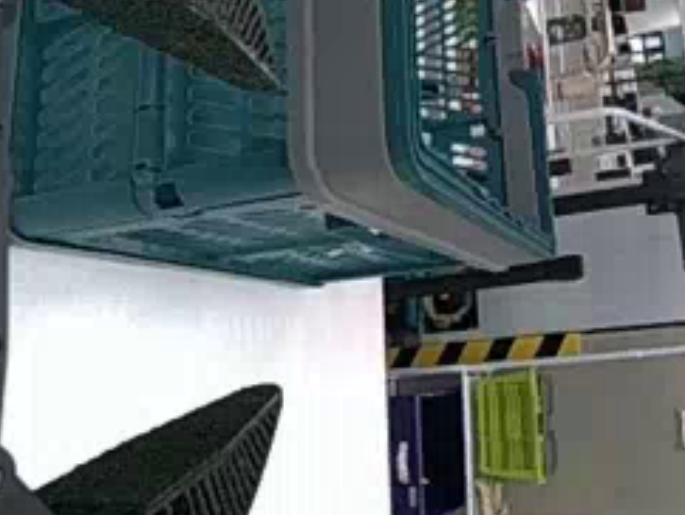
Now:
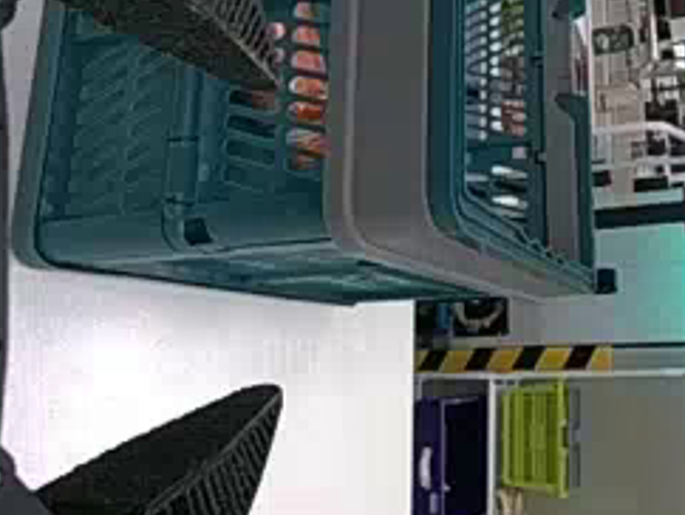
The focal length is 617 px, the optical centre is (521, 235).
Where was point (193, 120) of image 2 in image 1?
[159, 90]
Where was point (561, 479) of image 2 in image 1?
[539, 466]
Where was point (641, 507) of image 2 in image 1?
[617, 488]
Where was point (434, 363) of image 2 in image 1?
[406, 360]
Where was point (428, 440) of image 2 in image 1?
[405, 434]
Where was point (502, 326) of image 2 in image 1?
[472, 320]
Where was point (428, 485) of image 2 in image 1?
[406, 479]
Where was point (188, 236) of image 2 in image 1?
[158, 200]
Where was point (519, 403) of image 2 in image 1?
[493, 393]
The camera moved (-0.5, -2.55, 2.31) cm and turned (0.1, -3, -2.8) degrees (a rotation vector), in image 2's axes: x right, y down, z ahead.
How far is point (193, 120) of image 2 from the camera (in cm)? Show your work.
In image 1: (159, 90)
Lens distortion: small
Without the rotation = (159, 90) rotated by (-0.1, 3, 2.8) degrees = (208, 79)
Disparity in y = 79 - 120 = -41 px
Pixels from centre = 79 - 235 = -156 px
Depth = (focal length * move down - pixels from centre * move ahead) / disparity = (617 * (-2.55) - (-156) * 2.31) / (-41) = (-1573.35 - (-360.36)) / (-41) = -1212.99 / (-41) = 29.6 cm
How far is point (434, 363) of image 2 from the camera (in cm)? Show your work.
In image 1: (406, 360)
Lens distortion: small
Without the rotation = (406, 360) rotated by (-0.1, 3, 2.8) degrees = (433, 355)
Disparity in y = 355 - 363 = -8 px, too small to triangulate
Depth by eye ~ 225.3 cm
